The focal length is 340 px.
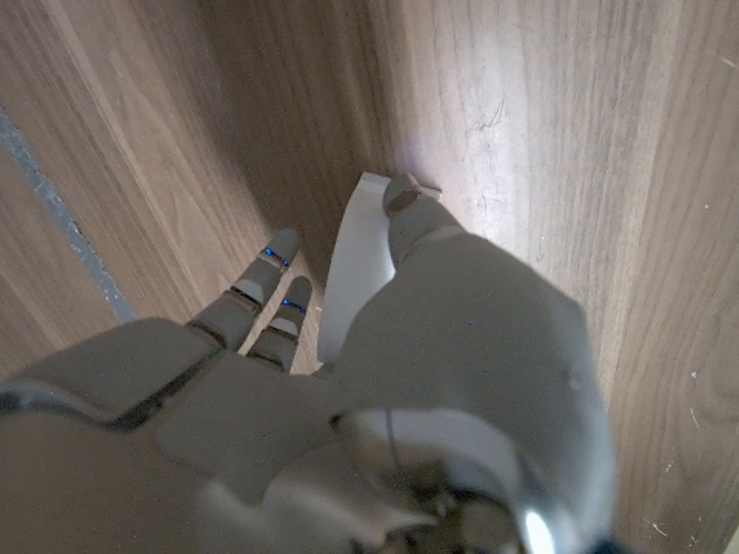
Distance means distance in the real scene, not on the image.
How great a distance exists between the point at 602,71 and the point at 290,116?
0.486 feet

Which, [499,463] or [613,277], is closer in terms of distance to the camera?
[499,463]

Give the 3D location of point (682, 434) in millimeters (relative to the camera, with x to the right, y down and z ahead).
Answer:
(225, 106, 260)

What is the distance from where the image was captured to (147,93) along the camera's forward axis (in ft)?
0.609

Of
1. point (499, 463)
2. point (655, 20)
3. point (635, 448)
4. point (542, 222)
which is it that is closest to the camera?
point (499, 463)

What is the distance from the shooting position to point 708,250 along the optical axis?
0.643 feet

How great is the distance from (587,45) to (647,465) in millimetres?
288

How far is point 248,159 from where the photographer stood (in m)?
0.198

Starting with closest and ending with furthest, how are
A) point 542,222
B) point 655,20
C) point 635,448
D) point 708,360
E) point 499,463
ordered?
point 499,463
point 655,20
point 542,222
point 708,360
point 635,448

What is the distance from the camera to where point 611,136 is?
17.5 centimetres

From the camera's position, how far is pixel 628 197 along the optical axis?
188mm

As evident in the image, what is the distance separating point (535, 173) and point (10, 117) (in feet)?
1.025

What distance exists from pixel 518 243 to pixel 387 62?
11.6 cm

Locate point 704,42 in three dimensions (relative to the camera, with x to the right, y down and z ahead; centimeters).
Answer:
(13.8, -9.0, 15.5)

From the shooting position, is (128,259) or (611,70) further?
(128,259)

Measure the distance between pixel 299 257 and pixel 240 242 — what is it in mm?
41

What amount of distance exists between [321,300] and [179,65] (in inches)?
5.92

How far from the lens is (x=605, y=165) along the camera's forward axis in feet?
0.594

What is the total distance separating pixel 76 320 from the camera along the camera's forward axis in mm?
279

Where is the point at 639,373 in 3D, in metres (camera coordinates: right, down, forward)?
(0.179, 0.060, 0.239)

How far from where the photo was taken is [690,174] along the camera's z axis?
0.589ft

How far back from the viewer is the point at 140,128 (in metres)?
0.196

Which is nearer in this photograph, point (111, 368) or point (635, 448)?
point (111, 368)
